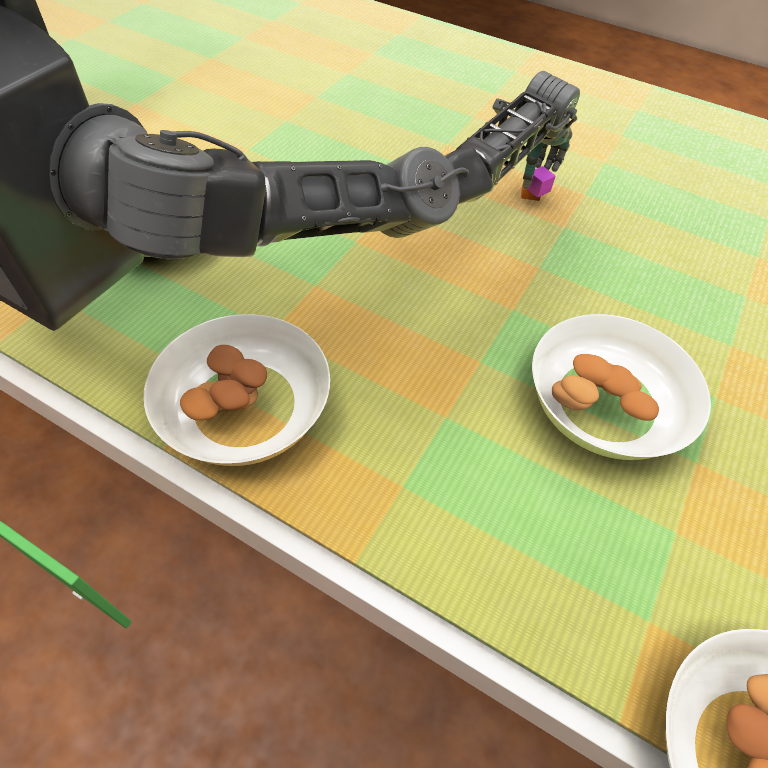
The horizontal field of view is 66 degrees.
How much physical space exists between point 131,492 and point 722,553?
4.724 feet

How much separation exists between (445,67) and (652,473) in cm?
117.1

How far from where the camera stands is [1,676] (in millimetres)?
1362

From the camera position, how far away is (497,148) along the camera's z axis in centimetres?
83.6

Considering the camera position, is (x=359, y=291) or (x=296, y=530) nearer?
(x=296, y=530)

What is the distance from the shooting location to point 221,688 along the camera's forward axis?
4.486 ft

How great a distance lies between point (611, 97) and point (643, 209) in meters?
0.436

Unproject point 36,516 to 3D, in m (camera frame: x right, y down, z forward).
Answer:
(-0.937, 0.357, 1.588)

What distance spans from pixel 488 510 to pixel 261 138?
0.953m

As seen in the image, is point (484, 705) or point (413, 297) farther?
point (484, 705)

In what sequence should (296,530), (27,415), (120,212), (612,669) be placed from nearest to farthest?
1. (120,212)
2. (612,669)
3. (296,530)
4. (27,415)

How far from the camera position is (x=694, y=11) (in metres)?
3.259

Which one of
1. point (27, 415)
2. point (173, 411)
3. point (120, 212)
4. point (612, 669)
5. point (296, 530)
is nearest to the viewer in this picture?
point (120, 212)

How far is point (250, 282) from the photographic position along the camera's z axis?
103.2cm

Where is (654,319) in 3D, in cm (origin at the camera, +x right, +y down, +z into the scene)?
(47.0, -11.2, 102.3)

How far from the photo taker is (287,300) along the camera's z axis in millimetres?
1011

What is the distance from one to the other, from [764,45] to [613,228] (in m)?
3.027

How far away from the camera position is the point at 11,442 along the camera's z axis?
1.715m

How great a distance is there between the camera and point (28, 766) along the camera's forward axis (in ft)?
4.148

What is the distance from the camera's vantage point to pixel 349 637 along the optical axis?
1.444 m

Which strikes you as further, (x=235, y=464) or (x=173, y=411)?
(x=173, y=411)

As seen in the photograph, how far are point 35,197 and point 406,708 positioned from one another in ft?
4.205

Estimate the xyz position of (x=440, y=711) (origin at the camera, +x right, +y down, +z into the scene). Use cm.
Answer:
(13.0, 75.6, 135.9)
